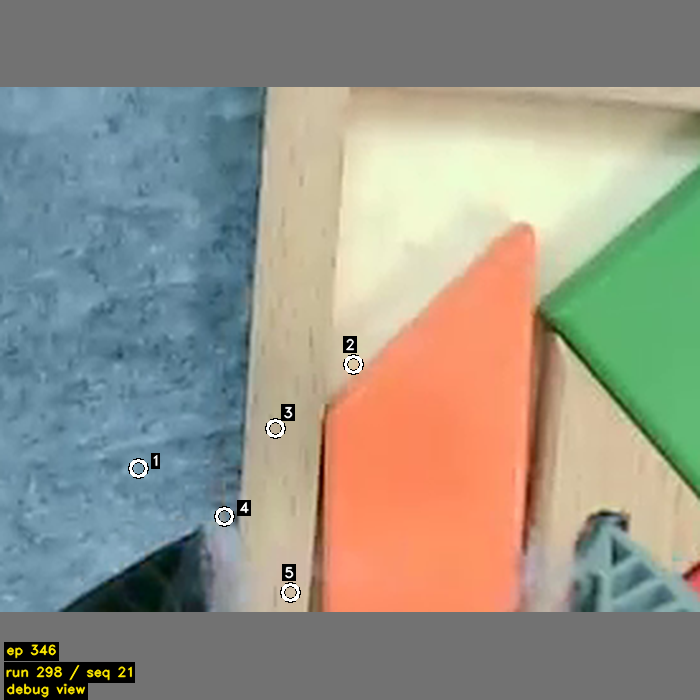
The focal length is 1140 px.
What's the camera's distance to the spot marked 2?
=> Maybe 0.149m.
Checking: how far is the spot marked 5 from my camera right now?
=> I'd estimate 0.148m.
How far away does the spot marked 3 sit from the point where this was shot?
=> Close to 0.145m.
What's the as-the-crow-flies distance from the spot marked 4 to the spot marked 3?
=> I'd say 0.016m.
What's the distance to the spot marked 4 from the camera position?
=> It's about 0.152m away.
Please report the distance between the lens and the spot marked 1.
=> I'd say 0.151m.
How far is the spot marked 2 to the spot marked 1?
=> Best guess: 0.032m.
